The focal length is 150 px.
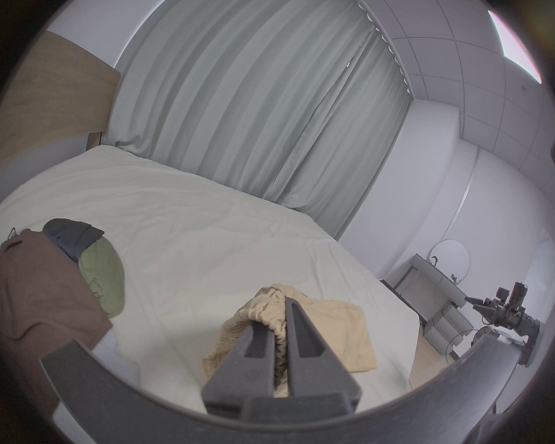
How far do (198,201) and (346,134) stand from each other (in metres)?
1.502

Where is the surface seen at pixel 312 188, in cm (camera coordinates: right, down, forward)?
(36.2, -34.9, 151.3)

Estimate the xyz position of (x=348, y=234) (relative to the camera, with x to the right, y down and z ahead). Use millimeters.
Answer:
(1041, 182, 2078)

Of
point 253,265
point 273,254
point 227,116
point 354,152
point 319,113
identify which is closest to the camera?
point 253,265

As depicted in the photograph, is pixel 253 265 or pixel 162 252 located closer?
pixel 162 252

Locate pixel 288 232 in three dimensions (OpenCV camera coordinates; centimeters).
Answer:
(6.7, 6.0, 89.4)

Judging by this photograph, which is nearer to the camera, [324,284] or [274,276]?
[274,276]

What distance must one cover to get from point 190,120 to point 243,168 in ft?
1.762

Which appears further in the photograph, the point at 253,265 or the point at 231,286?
the point at 253,265

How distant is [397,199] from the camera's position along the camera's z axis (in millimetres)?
1673

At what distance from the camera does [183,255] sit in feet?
1.123

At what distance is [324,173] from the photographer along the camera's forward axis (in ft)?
4.863

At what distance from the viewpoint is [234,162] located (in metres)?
1.101

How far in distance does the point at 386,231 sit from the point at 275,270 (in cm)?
194.3

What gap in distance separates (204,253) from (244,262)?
12.4cm

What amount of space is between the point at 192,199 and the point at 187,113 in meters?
0.677

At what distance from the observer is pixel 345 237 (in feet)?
6.881

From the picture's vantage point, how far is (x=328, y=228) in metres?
1.954

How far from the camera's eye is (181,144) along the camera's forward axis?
2.797 ft

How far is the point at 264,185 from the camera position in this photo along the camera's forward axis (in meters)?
1.336

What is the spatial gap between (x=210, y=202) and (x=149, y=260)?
48.0cm

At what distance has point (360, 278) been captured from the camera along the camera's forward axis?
794 mm

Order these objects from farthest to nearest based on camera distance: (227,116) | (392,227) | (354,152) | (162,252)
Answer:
(392,227) > (354,152) > (227,116) > (162,252)
